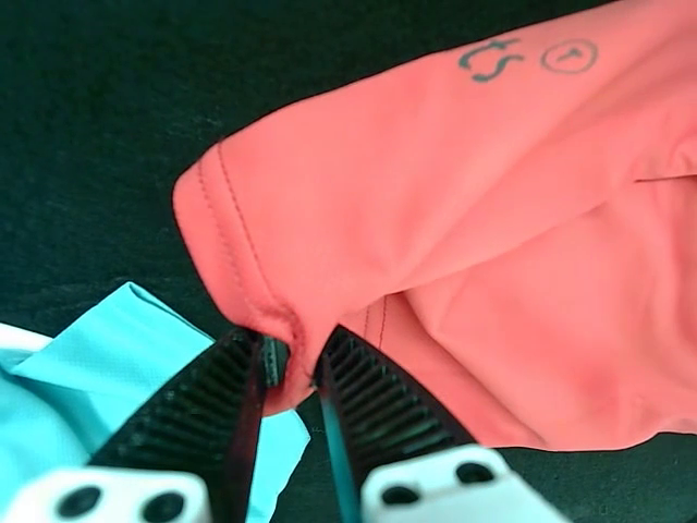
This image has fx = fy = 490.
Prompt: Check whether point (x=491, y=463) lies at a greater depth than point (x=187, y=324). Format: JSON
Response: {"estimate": false}

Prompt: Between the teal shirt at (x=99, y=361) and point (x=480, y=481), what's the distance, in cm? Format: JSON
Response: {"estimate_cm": 15}

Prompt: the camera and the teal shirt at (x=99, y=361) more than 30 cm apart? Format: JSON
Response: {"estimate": false}

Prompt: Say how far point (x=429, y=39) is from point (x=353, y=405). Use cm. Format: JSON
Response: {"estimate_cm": 11}

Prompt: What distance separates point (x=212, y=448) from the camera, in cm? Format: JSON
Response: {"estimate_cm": 9}

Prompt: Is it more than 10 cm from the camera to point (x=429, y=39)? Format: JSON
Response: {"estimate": true}

